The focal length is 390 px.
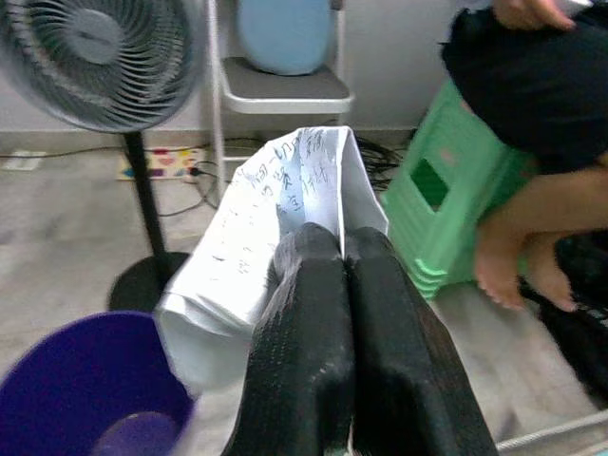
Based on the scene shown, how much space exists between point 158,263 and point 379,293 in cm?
88.2

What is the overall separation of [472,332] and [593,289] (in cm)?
31.8

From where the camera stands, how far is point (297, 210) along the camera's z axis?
0.403ft

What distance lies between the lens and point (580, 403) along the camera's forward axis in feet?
3.028

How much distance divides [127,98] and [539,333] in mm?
1121

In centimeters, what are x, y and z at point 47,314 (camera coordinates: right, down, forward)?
(-60.1, 21.1, 91.7)

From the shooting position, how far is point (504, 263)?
839mm

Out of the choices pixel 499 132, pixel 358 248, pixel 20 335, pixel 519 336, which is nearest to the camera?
pixel 358 248

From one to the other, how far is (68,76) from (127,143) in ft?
0.632

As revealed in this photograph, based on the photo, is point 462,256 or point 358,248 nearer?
point 358,248

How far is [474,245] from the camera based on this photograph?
0.930 meters

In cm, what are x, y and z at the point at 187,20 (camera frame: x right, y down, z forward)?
(-14.4, -25.9, 48.8)

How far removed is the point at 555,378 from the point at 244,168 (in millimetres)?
1121

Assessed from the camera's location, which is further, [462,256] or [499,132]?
[462,256]

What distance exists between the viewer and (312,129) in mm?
115

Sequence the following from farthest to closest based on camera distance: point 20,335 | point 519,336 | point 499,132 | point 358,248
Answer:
1. point 519,336
2. point 20,335
3. point 499,132
4. point 358,248

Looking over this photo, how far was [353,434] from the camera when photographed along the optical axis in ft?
0.207

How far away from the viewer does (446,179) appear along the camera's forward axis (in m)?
0.913

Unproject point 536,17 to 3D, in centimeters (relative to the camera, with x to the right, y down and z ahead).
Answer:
(36.4, -32.3, 60.0)

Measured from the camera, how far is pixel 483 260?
2.819 ft

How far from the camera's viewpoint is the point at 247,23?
3.545 feet

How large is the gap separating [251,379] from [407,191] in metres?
1.028
